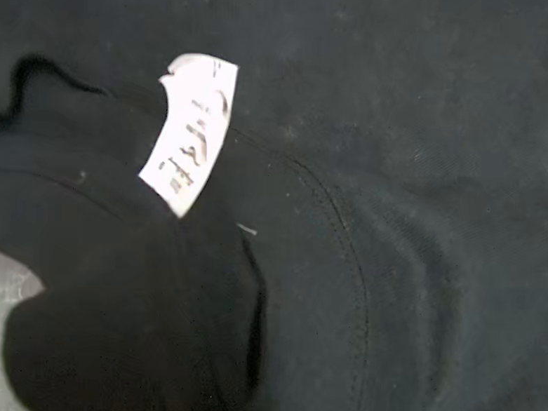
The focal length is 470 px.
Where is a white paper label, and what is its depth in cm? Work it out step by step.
Pixel: (200, 81)
Edge pixels: (171, 207), (205, 55)
Span in the image = √((205 − 171)² + (207 − 55)²) = 156 px
Actual span ≈ 5.1 cm
Depth = focal length × actual span ÷ span in the image = 470 × 5.1 ÷ 156 = 15.4 cm
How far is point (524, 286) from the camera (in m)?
0.126
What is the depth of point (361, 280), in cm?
12.7
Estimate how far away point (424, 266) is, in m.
0.130
